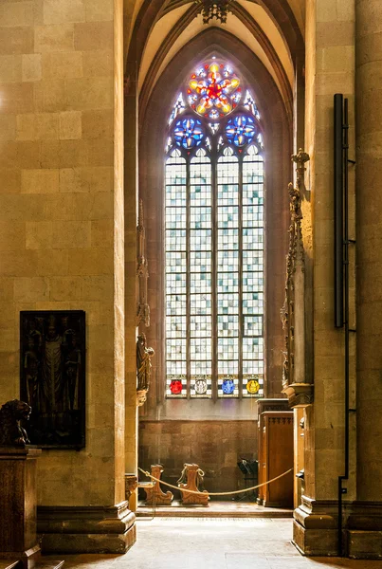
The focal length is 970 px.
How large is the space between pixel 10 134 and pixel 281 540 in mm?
6761

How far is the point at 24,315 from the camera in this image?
12633 mm

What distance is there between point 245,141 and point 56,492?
47.0 ft

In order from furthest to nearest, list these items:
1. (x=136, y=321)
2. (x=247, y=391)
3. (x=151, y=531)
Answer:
1. (x=247, y=391)
2. (x=136, y=321)
3. (x=151, y=531)

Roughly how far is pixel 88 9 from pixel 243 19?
33.1 ft

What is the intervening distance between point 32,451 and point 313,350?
4096 mm

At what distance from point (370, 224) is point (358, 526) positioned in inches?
151

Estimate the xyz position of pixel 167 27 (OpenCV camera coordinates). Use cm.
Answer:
(-56, -601, 2283)

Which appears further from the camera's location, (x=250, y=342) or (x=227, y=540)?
(x=250, y=342)

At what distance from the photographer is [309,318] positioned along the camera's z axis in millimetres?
12789

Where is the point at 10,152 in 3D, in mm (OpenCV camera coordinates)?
(-2414, -1773, 13047)

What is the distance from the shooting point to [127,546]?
12.4 meters

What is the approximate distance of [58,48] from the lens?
13.1 meters

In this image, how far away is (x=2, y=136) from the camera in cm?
1309

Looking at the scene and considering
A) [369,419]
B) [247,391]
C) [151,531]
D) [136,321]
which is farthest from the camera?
[247,391]

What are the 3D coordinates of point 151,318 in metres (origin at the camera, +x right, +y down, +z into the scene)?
(-0.97, 0.82, 23.81)

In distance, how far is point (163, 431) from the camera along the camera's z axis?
75.5ft

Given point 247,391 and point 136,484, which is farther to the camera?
point 247,391

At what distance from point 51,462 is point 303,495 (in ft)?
11.2

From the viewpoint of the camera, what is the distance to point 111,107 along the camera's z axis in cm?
1302

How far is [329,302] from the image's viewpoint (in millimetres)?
12609

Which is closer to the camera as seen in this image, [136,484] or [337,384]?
[337,384]

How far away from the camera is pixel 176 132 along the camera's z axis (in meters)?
24.9
